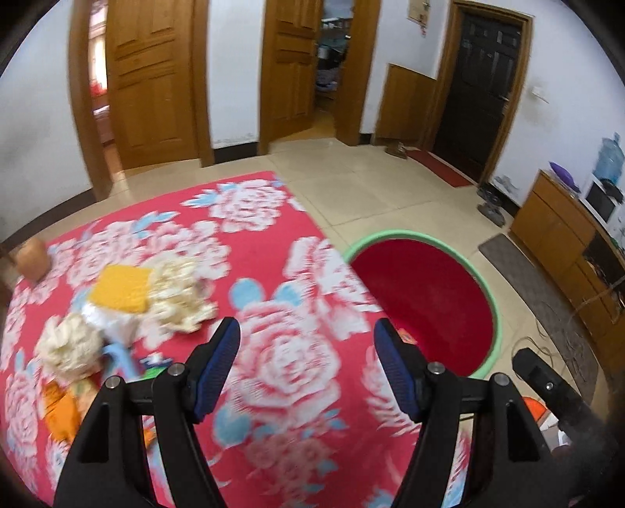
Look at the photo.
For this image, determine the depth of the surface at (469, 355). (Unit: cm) Seen from the camera, the surface at (469, 355) lies at a depth of 26.6 cm.
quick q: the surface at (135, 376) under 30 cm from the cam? yep
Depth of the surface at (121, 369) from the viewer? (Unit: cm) The range from the camera to the surface at (121, 369) is 13.9 cm.
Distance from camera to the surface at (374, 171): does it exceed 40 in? yep
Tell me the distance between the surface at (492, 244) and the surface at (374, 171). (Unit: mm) The distance separating the surface at (492, 244) and the surface at (374, 171) is roughly 1024 mm.
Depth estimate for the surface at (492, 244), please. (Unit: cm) The surface at (492, 244) lies at roughly 125.1 cm from the camera.
